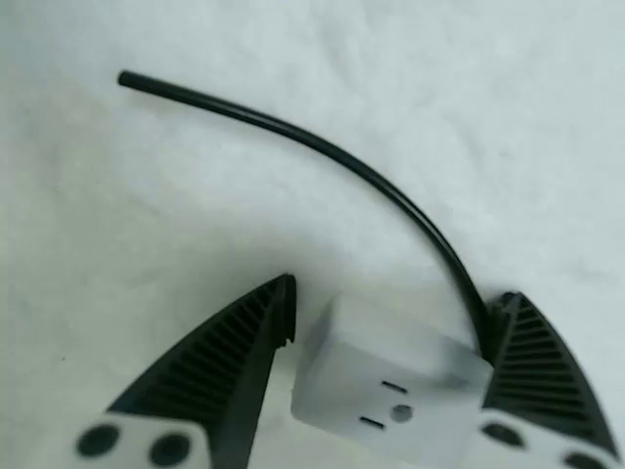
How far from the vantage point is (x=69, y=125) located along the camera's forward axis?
111 millimetres

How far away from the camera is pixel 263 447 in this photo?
5.73 inches

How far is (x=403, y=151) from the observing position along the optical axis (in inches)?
4.24

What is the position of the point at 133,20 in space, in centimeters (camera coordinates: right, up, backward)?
(-4.3, 4.9, -10.1)

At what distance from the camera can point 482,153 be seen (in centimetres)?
10.7

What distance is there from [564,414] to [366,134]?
7.1cm

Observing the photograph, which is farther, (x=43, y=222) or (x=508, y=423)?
(x=43, y=222)

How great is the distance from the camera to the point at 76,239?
123 millimetres

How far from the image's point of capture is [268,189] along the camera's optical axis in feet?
0.373

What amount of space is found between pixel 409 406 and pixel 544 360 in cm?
3.4

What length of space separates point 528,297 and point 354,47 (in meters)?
0.079

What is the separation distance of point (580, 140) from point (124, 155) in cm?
11.2

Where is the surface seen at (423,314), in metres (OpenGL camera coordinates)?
(0.029, -0.022, -0.123)

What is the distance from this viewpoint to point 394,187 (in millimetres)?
109

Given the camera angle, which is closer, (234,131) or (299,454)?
(234,131)

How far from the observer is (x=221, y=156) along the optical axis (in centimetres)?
11.1

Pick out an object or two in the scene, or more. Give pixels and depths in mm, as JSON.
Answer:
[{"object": "white socket block", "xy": [391, 382], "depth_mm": 108}]

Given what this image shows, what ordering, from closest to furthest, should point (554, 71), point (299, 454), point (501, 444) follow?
point (501, 444) → point (554, 71) → point (299, 454)
